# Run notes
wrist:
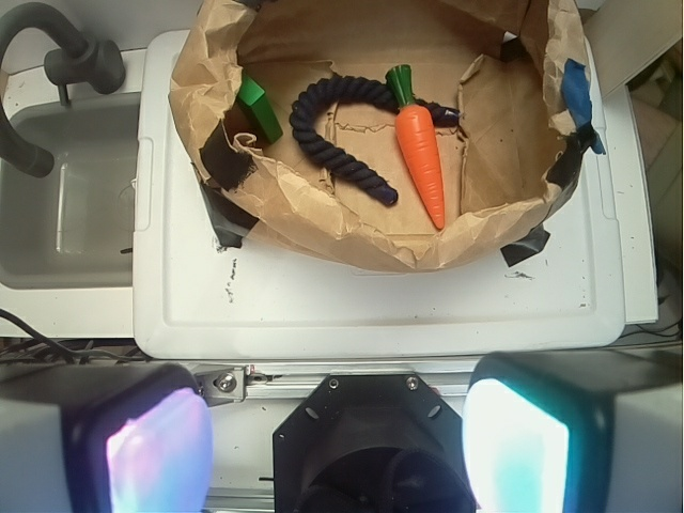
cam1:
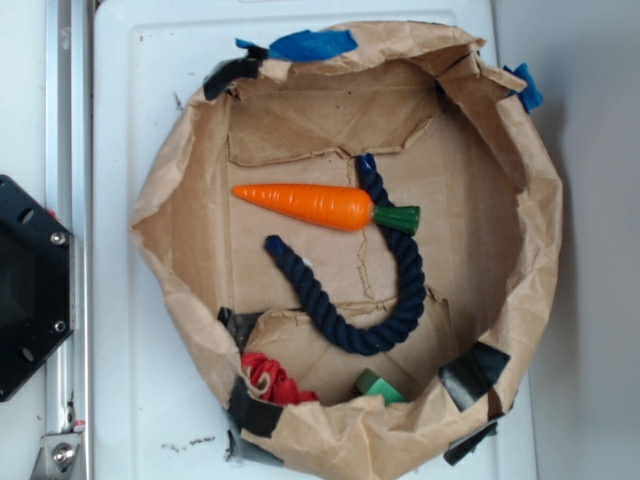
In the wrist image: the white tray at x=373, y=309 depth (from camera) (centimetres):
28
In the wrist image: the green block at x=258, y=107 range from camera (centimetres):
24
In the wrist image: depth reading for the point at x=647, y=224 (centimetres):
28
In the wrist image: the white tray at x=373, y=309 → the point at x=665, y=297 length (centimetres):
25
